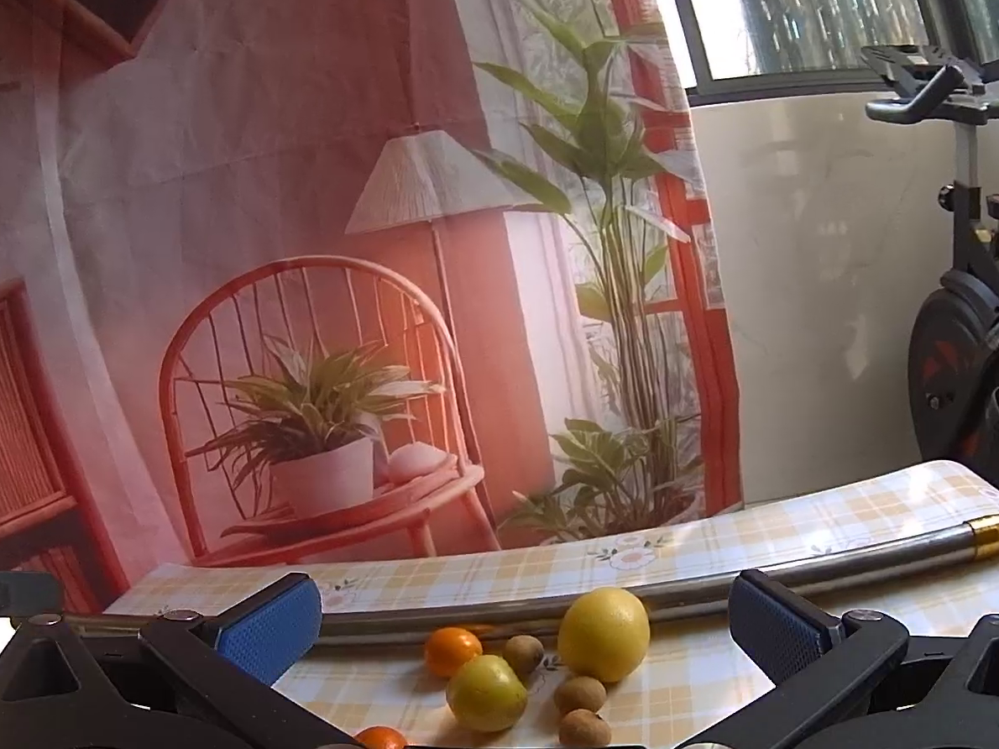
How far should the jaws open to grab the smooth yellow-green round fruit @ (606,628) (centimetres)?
5.3 centimetres
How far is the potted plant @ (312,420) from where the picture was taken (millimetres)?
770 millimetres
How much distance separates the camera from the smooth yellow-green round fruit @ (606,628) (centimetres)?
35.2 centimetres
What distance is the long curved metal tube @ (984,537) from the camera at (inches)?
13.7 inches
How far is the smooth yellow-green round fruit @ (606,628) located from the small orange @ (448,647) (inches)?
4.3 inches
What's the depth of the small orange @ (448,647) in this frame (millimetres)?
393 millimetres
